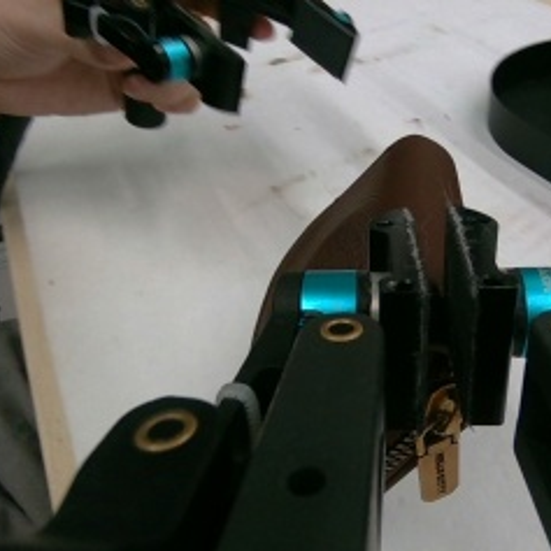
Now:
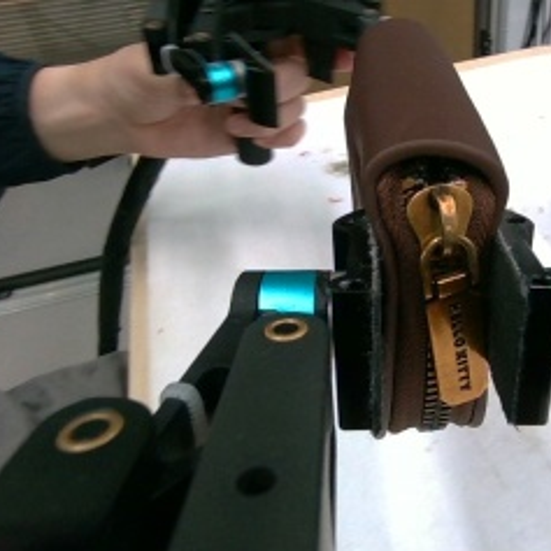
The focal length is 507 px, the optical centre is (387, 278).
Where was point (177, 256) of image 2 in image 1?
[58, 211]
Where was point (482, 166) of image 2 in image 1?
moved
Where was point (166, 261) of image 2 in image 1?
[45, 217]
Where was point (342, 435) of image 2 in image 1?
hidden
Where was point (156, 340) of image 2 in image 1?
[49, 297]
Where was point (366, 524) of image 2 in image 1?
hidden
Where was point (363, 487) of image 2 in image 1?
hidden
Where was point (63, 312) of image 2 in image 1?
out of view
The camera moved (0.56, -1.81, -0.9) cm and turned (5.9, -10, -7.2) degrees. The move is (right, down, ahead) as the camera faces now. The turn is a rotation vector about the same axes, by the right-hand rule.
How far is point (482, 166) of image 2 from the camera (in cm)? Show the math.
Match in image 1: it moved, so can't triangulate
Estimated depth ≈ 9.4 cm
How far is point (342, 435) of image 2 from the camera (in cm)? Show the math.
Match in image 1: hidden, so can't triangulate
Estimated depth ≈ 23.8 cm
